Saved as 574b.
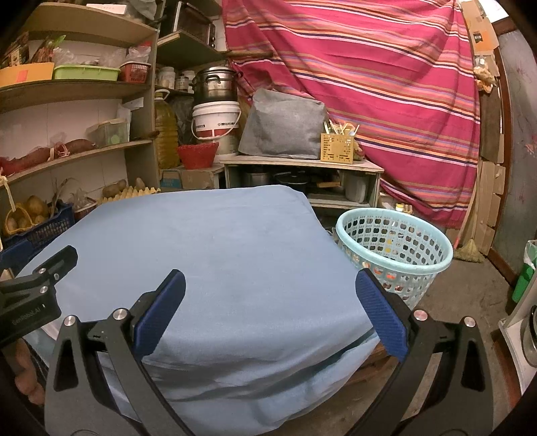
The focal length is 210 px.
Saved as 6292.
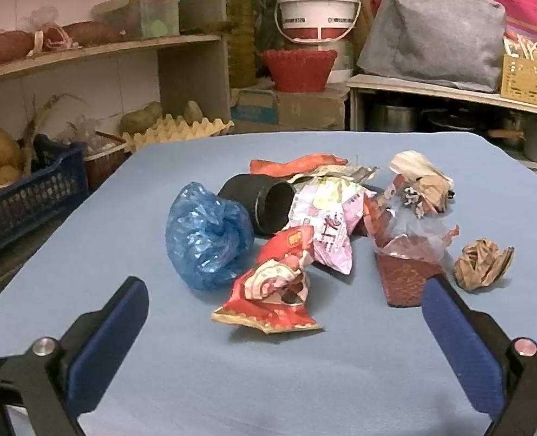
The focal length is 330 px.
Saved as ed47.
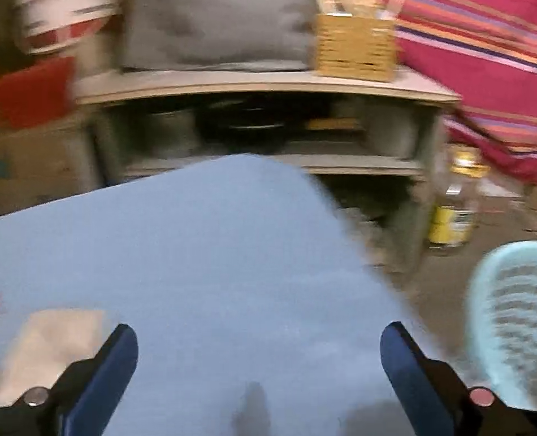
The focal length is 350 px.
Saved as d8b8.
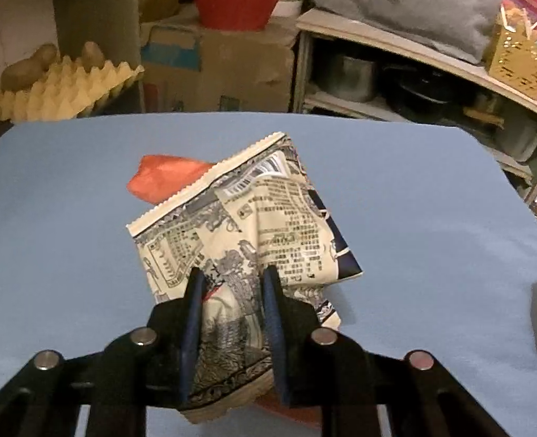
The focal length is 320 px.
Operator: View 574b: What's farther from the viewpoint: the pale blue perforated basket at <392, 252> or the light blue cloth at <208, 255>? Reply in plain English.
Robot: Farther: the pale blue perforated basket
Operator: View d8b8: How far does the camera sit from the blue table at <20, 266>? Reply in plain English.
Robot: Somewhere near 21.1 cm.
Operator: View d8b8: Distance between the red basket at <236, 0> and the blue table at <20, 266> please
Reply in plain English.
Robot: Best guess: 62.9 cm.
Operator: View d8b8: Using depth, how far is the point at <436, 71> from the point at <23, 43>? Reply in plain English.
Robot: About 106.2 cm apart.
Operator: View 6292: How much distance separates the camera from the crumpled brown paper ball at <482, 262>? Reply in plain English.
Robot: 23.3 cm, roughly.
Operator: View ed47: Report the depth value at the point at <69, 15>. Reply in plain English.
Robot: 65.8 cm or so.
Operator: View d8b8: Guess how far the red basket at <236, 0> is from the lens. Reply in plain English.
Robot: That's 56.6 cm.
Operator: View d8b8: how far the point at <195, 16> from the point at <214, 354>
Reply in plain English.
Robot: Roughly 84.1 cm in a straight line.
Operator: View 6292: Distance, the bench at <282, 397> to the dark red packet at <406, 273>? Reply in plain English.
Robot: Somewhere around 14.6 cm.
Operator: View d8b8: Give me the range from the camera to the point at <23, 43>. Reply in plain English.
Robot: It's roughly 52.0 cm from the lens.
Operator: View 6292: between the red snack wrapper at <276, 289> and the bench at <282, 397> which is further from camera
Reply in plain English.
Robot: The red snack wrapper is deeper.
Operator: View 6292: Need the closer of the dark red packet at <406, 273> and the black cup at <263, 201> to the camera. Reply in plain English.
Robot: The dark red packet.
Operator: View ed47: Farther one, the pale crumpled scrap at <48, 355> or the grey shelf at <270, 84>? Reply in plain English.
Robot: the grey shelf
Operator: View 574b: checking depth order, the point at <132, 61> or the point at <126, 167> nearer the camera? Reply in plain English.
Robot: That's the point at <132, 61>.
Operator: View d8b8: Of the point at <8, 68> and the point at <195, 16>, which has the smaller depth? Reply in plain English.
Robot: The point at <8, 68> is nearer.
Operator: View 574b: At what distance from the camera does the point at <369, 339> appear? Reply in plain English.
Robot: I'd estimate 19.6 cm.
